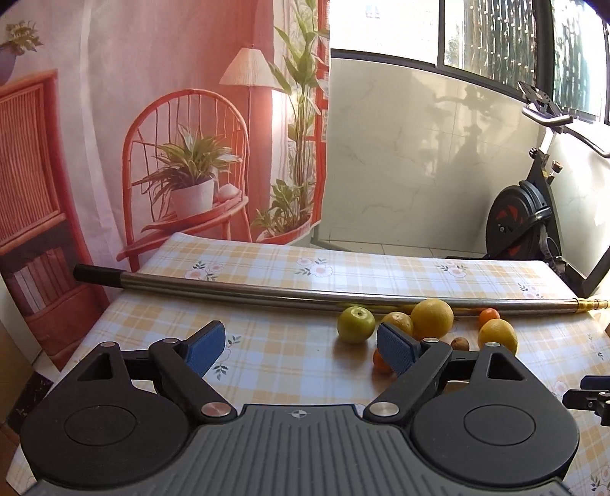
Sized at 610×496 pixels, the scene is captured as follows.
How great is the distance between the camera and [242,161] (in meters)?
0.814

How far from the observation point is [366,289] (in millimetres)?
449

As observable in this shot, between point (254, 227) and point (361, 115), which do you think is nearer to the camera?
point (254, 227)

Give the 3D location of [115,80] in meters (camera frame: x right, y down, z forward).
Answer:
(-0.370, -0.361, 0.398)

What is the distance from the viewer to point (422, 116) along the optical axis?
3.911ft

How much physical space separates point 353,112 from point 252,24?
72.5 cm

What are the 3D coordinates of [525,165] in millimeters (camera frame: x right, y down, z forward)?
(1345, -562, 1229)

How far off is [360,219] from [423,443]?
1.496 m

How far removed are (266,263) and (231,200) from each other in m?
0.404

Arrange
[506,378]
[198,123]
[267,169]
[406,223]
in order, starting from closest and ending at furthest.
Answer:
[506,378] → [198,123] → [267,169] → [406,223]

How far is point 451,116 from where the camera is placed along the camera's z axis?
46.15 inches

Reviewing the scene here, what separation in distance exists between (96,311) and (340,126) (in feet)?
4.073

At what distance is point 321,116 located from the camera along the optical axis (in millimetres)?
1074

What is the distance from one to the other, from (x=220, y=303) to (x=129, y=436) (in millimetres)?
364

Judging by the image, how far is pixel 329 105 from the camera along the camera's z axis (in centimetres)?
120.3

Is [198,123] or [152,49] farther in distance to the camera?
[198,123]

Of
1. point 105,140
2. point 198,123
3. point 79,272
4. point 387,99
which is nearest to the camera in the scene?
point 79,272

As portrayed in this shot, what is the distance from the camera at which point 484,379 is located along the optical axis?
0.065 meters

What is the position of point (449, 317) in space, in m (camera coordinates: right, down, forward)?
(0.196, 0.075, 0.329)

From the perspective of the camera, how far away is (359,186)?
1.400 meters

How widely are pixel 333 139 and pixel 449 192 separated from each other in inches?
27.46

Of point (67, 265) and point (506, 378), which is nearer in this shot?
point (506, 378)

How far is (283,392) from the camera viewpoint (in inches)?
11.20
